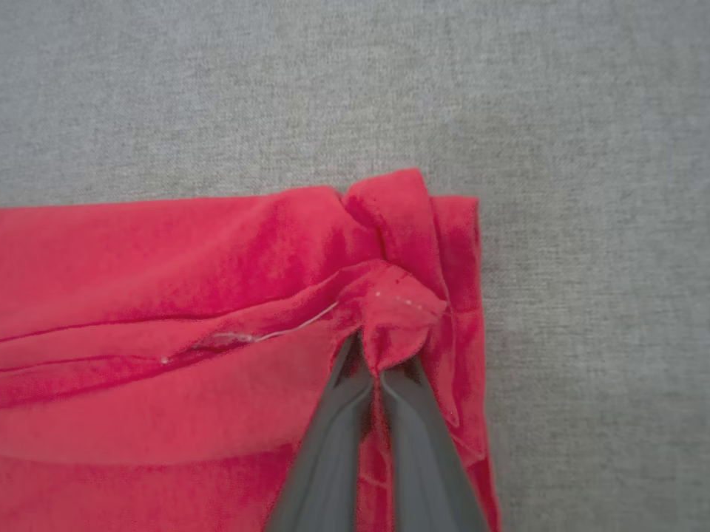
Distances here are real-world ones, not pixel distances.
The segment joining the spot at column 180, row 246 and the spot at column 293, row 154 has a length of 5.0 centimetres.
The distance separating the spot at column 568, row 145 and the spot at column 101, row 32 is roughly 20.0 centimetres.
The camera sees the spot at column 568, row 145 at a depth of 11.5 centimetres.
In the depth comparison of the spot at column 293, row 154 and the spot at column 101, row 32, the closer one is the spot at column 293, row 154.
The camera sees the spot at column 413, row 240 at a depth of 10.5 centimetres.
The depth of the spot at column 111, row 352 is 11.9 centimetres.
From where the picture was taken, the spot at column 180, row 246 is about 12.6 centimetres away.
